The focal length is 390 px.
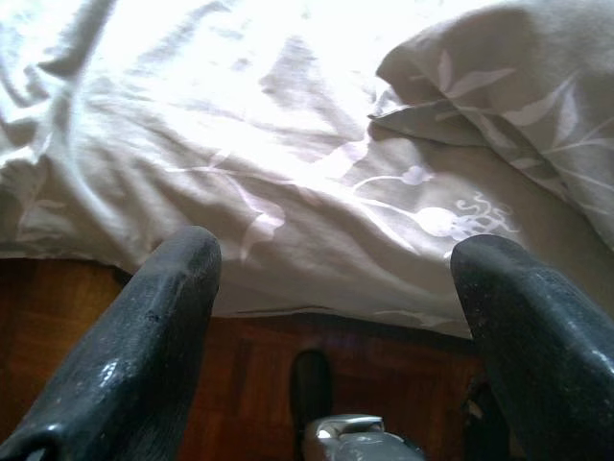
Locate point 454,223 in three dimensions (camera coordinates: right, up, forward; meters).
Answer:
(0.107, 0.006, 0.282)

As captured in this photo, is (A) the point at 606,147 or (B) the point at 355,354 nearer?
(A) the point at 606,147

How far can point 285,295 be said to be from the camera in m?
0.345

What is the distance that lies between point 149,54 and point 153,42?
0.034 ft

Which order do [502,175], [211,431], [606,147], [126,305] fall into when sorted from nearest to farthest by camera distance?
[126,305]
[606,147]
[502,175]
[211,431]

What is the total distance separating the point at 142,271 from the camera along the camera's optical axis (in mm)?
73

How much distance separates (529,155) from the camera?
25.7 cm

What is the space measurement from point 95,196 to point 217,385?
487 millimetres

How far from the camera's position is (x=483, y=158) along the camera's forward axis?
280 millimetres

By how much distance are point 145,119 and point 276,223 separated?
123 mm

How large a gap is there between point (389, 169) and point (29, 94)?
27.1cm

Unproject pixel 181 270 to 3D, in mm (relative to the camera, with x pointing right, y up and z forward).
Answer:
(-25, -7, 74)

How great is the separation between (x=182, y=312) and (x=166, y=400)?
15 mm

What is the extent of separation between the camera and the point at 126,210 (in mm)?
287

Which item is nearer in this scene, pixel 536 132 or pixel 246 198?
pixel 536 132

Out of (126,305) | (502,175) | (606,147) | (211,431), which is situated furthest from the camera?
(211,431)

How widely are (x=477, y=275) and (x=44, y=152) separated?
1.001ft

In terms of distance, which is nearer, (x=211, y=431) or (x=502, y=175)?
(x=502, y=175)

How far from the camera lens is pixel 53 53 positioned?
0.283 meters

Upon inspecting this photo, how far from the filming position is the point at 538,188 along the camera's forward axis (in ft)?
0.891

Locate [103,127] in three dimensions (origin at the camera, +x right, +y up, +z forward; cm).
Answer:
(-15.2, 7.7, 27.9)

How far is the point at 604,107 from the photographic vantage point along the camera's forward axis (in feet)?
0.692

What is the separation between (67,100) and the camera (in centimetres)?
28.0
